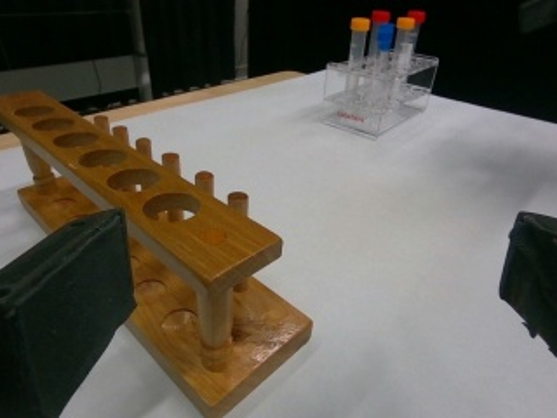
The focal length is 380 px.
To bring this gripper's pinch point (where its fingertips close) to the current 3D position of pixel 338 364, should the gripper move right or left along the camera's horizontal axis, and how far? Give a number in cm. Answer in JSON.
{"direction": "right", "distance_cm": 2.1}

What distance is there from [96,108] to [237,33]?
115.5 cm

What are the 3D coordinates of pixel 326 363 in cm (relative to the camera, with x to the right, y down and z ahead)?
(2.5, 7.9, 19.4)

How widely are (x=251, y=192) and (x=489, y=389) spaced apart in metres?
0.222

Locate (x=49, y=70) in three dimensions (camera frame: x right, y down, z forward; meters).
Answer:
(-0.928, -0.561, 1.528)

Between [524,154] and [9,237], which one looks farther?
[524,154]

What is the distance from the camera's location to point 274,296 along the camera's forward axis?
0.689 feet

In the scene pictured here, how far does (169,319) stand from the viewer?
193mm

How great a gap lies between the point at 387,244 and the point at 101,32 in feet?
7.019

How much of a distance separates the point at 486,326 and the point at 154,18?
243.1cm

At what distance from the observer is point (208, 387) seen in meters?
0.163

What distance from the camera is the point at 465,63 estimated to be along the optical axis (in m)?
0.926

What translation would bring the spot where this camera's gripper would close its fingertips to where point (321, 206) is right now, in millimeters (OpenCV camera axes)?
(26, -10, 206)

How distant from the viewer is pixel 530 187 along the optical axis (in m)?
0.366

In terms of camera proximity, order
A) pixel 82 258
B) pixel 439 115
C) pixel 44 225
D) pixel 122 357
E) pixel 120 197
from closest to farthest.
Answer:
1. pixel 82 258
2. pixel 120 197
3. pixel 122 357
4. pixel 44 225
5. pixel 439 115

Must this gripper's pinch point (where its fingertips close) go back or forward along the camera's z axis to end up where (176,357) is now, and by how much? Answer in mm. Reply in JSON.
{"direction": "forward", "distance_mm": 61}

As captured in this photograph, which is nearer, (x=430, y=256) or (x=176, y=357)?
(x=176, y=357)

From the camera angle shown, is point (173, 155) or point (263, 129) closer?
point (173, 155)

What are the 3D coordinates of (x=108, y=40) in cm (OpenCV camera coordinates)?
(-88.9, -88.0, 197.6)

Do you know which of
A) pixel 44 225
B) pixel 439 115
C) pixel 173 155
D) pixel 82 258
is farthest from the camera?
pixel 439 115

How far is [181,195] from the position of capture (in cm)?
16.3

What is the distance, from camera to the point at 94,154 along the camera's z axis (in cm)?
19.3

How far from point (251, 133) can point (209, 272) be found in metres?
0.341

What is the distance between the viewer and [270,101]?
54.9cm

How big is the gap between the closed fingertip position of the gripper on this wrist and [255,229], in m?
0.035

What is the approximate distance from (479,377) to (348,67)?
37.4 centimetres

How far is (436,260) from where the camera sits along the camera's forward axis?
0.266m
